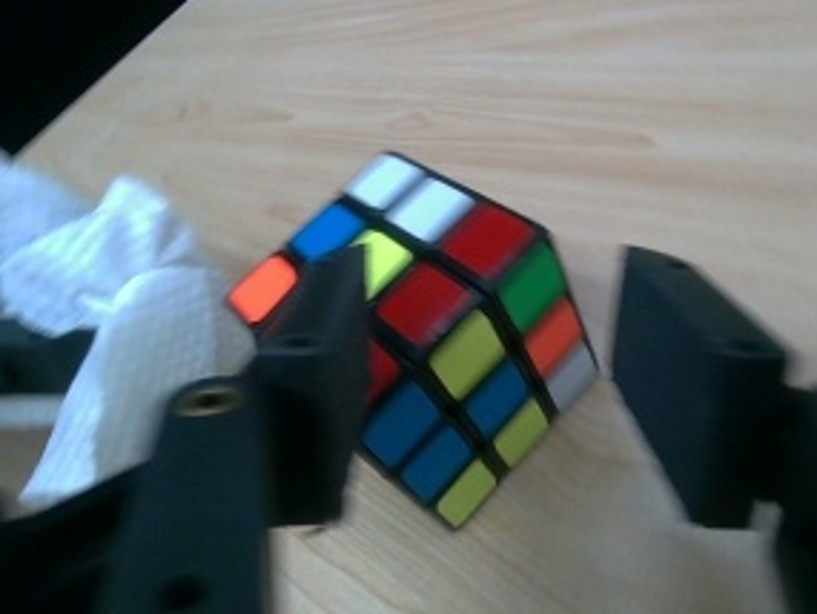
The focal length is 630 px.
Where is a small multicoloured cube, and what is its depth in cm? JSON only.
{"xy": [480, 351], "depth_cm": 12.7}
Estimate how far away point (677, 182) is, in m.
0.190
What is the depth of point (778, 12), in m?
0.219
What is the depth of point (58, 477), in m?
0.125
